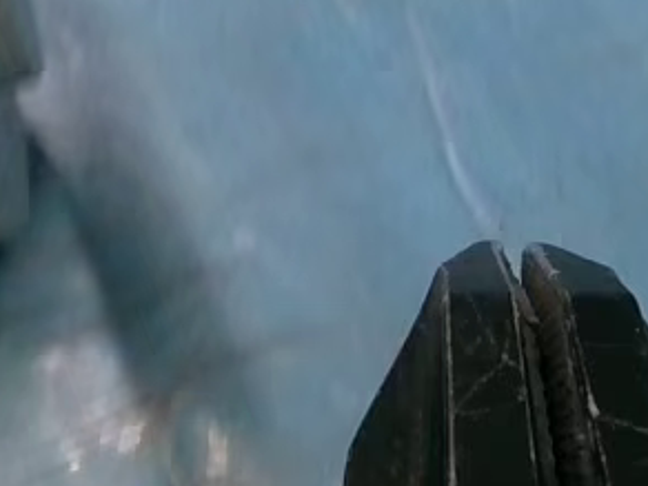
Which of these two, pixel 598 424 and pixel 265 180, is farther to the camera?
pixel 265 180

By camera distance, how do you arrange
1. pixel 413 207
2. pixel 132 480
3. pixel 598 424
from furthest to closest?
pixel 413 207 → pixel 132 480 → pixel 598 424

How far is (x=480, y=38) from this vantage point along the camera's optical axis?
208 mm

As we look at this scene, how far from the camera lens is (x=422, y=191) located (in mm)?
191

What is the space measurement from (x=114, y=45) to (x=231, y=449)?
0.315 ft

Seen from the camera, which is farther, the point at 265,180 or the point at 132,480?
the point at 265,180

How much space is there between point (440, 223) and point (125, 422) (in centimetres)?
7.5

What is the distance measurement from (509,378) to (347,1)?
15.6 centimetres

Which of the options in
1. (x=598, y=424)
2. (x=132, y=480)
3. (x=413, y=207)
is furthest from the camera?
(x=413, y=207)

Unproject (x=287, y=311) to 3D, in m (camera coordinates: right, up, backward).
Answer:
(-0.007, -0.014, -0.178)

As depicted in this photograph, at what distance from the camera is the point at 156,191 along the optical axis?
0.188 metres

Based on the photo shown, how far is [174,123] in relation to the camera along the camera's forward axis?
0.640ft

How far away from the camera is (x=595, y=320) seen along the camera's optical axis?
2.99 inches

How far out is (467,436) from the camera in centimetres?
6.7

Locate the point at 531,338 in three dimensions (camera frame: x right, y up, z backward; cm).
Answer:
(1.9, -0.9, -7.9)

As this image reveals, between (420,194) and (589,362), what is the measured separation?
121mm

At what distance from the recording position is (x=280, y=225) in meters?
0.187

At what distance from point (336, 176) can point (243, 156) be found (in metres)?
0.021

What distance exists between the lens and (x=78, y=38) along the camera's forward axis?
0.203 meters

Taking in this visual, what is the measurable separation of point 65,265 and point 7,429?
3.3 centimetres

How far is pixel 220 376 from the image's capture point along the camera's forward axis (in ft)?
0.562

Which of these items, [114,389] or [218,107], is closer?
[114,389]

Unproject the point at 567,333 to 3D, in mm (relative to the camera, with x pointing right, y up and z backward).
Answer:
(21, -8, -75)
